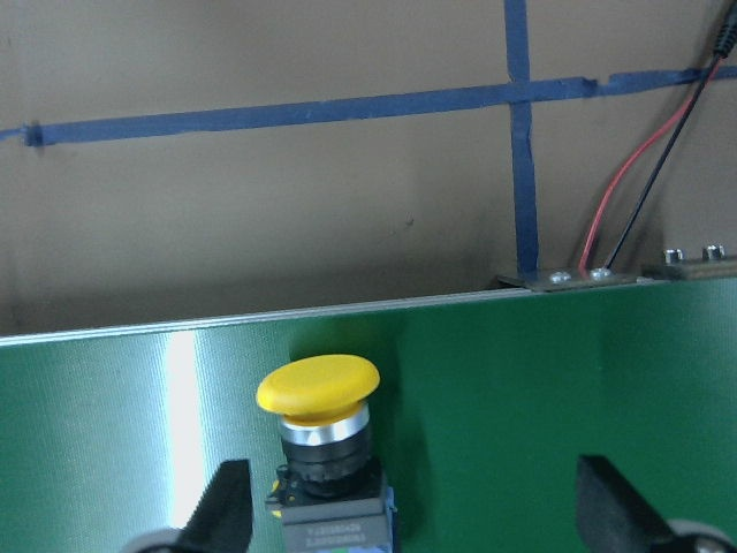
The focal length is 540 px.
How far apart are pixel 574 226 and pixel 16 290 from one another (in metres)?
0.28

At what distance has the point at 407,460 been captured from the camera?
7.71 inches

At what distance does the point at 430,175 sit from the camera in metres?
0.26

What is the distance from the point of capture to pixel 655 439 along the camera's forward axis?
0.19 meters

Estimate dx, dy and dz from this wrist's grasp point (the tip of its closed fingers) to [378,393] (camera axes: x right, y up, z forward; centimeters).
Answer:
(-0.9, 1.5, 3.4)

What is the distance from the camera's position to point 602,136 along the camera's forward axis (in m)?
0.25

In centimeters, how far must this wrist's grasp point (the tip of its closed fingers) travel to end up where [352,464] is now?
2.4

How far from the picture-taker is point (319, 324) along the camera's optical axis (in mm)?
193

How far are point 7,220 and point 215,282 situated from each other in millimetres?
110

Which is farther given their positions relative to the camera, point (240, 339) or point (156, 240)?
point (156, 240)

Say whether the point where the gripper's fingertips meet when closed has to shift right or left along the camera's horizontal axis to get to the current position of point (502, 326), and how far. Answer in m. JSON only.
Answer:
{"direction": "right", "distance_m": 0.035}

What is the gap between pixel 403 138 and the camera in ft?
0.84

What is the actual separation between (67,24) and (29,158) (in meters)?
0.07

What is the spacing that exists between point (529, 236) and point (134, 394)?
0.18 metres

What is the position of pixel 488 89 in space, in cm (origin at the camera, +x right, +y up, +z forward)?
(5.6, 8.9, 25.3)

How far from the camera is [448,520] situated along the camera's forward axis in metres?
0.20

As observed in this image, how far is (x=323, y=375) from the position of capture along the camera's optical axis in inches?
6.96

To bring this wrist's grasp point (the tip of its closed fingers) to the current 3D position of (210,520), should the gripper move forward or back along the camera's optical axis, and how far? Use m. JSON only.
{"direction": "back", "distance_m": 0.046}

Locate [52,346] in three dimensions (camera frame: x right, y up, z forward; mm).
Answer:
(-118, -26, 199)

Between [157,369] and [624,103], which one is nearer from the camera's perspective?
[157,369]

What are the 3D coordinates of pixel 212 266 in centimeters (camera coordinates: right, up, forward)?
(-7.8, 0.5, 26.4)

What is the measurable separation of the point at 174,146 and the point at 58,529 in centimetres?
17.2

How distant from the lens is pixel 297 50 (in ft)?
0.84

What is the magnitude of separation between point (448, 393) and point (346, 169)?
12.1 cm

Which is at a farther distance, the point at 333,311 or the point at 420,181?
the point at 420,181
